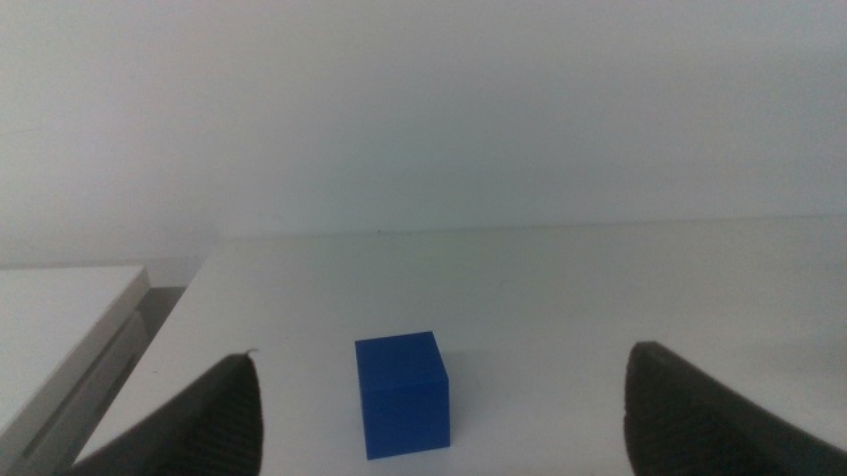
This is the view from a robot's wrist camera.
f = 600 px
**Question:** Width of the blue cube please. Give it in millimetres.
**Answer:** about 47 millimeters

